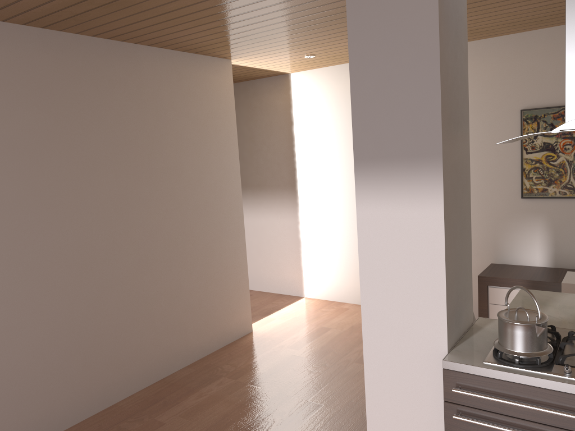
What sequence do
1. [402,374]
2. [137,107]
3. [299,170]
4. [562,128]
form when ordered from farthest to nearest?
[299,170], [137,107], [402,374], [562,128]

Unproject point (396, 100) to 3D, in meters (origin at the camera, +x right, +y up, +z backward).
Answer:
(0.46, 0.48, -2.08)

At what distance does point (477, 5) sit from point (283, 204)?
3.31 meters

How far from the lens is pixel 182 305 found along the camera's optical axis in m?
4.30

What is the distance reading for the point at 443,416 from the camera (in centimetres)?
217

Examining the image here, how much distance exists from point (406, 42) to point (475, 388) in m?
1.42

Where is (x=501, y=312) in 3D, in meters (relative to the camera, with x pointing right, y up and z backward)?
(0.89, -0.40, -2.07)

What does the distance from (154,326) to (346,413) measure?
168cm

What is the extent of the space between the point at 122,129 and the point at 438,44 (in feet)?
8.46

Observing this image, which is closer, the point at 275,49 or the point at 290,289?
the point at 275,49

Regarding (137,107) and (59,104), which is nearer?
(59,104)

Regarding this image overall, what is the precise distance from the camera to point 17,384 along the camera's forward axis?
10.4 feet

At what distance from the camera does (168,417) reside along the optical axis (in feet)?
11.5

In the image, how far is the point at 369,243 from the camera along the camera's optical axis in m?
2.25

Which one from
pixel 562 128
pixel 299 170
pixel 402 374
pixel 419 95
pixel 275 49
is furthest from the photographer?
pixel 299 170

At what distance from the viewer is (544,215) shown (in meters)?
4.49

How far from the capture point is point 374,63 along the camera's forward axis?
2.12m

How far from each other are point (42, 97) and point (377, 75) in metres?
2.30

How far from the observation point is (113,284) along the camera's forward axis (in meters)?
3.73

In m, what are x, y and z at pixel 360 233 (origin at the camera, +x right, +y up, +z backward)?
(0.33, -0.08, -2.27)

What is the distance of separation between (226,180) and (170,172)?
0.70 m

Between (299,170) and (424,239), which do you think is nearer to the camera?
(424,239)

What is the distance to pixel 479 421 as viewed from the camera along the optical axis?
6.45 feet
